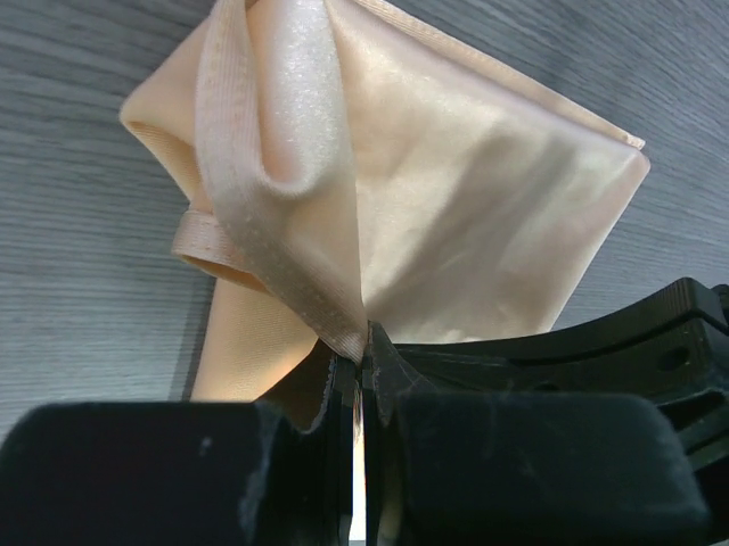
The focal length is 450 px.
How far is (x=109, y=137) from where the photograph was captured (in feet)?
0.352

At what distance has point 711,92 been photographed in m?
0.209

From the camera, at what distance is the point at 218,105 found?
0.314 ft

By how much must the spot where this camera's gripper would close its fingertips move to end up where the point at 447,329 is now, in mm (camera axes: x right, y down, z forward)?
(36, 4, 32)

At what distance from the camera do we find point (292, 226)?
4.37 inches

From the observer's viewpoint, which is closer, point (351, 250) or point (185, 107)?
point (185, 107)

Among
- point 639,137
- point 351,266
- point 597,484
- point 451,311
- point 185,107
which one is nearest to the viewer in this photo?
point 597,484

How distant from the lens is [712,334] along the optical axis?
0.342 feet

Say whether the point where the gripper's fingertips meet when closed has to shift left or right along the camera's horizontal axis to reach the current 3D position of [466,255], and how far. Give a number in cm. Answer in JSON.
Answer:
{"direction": "right", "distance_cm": 4.1}

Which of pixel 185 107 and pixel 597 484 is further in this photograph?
pixel 185 107

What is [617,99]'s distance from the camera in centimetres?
18.2

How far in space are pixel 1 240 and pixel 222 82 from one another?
68 millimetres

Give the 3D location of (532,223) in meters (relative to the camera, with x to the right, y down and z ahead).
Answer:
(0.064, -0.020, 0.172)

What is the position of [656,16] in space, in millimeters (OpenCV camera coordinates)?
(111, -99, 169)

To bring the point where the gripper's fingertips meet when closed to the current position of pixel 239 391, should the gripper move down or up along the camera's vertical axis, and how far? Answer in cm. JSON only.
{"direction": "down", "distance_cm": 2.0}

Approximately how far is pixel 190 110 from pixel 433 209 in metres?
0.081

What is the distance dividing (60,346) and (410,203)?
11.3 cm

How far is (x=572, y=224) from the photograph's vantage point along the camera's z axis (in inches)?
7.13

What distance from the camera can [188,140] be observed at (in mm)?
100

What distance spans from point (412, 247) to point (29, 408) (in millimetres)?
129

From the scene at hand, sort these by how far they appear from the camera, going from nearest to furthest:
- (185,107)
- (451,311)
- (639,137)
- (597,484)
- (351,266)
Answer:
(597,484) < (185,107) < (351,266) < (451,311) < (639,137)

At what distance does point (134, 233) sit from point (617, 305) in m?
0.267

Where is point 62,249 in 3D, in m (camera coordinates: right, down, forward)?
(-0.079, -0.007, 0.115)

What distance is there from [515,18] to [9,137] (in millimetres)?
144

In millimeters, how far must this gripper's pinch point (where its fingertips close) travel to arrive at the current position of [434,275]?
37

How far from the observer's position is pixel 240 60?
0.097 metres

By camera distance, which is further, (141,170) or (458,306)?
(458,306)
